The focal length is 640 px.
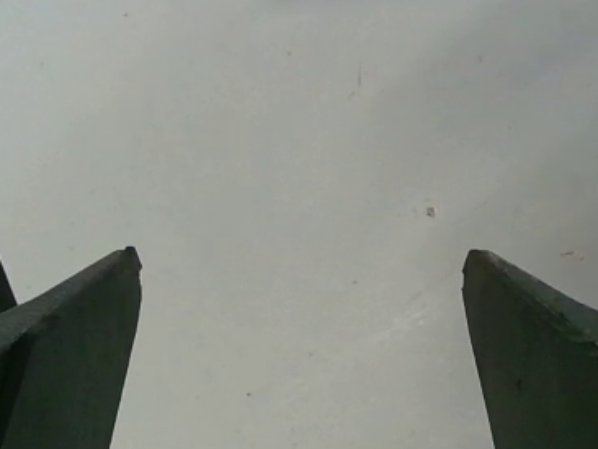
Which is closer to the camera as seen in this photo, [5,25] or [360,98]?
[360,98]

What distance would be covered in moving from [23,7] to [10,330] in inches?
14.70

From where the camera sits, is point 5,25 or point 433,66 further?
point 5,25

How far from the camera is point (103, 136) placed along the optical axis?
1.207 feet

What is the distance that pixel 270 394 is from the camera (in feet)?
1.014

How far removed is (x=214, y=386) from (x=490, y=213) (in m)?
0.161

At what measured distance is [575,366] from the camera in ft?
0.293

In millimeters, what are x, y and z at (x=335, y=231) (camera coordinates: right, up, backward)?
(17, -3, -294)

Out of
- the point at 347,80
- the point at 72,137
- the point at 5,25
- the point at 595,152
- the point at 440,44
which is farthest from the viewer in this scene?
the point at 5,25

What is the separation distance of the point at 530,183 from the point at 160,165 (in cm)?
19.2

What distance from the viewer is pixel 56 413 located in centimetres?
10.2

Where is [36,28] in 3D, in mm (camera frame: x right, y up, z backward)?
(-167, 125, -400)

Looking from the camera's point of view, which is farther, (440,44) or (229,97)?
(229,97)

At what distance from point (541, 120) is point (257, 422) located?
190mm

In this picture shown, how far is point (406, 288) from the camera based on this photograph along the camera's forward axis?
10.92 inches

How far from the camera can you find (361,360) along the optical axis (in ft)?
0.940

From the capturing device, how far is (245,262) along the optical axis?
0.318 m

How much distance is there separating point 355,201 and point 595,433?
21.0 centimetres

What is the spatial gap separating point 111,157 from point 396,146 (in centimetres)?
17.1

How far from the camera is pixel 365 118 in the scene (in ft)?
0.948

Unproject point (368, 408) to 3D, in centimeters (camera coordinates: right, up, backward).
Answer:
(3.1, -8.1, -28.5)

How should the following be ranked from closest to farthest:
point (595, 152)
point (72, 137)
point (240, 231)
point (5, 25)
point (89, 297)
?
point (89, 297)
point (595, 152)
point (240, 231)
point (72, 137)
point (5, 25)

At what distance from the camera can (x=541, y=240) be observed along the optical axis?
251mm
